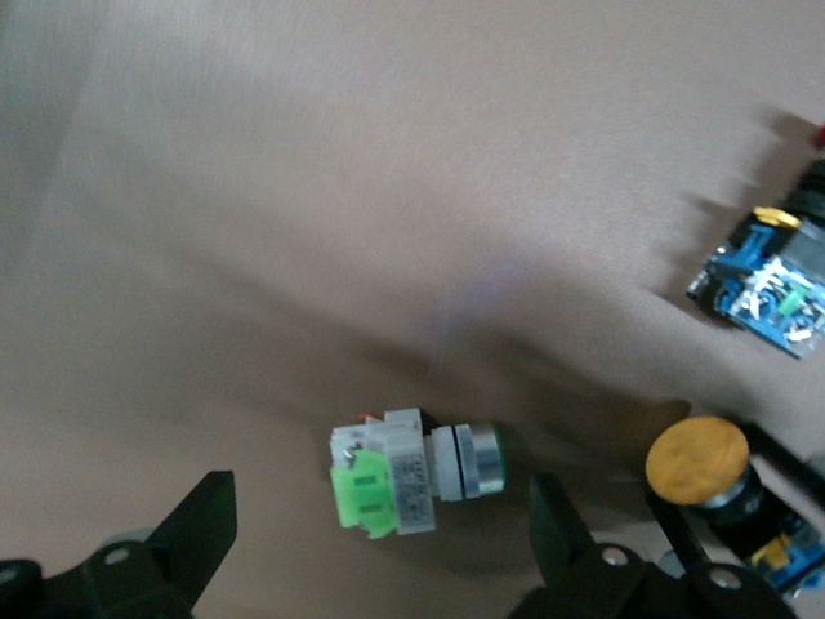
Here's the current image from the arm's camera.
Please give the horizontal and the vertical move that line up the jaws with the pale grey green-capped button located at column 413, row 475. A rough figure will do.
Right 1 centimetre and up 0 centimetres.
